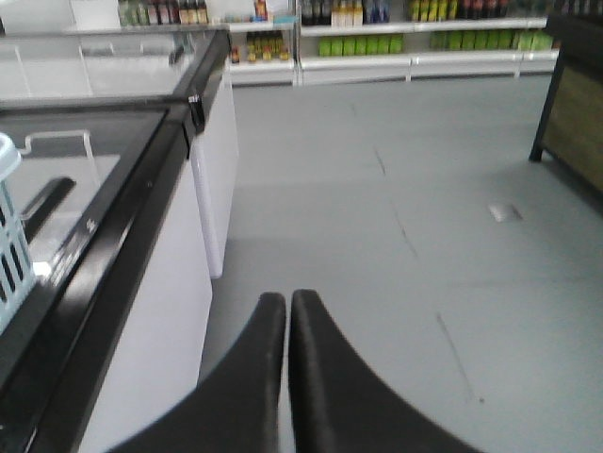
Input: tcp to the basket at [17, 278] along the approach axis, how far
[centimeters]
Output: approx. 27.2 cm
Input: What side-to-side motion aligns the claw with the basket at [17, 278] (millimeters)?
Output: 242 mm left
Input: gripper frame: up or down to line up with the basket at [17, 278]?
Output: down
